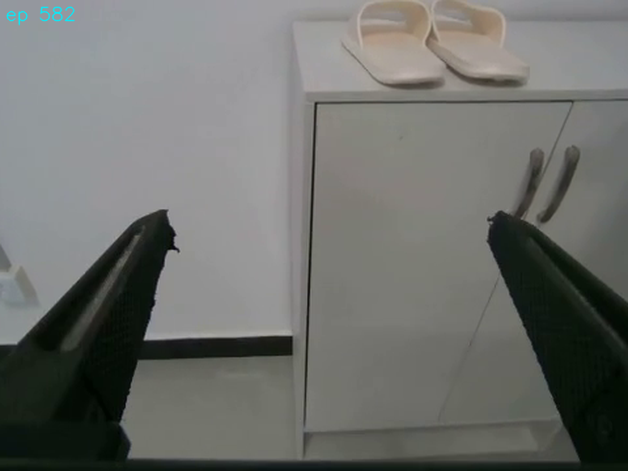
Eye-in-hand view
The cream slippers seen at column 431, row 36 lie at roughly 401 mm from the camera.
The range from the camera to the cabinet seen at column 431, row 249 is 448 mm.
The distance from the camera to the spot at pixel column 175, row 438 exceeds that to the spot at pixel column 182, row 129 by 180 mm.
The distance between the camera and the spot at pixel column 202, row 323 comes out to 835 mm.
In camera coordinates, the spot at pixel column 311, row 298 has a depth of 471 mm.
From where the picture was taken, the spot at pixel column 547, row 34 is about 515 mm away.
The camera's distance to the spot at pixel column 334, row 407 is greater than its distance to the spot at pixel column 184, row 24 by 120 mm.
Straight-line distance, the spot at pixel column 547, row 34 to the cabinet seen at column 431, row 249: 304 mm.
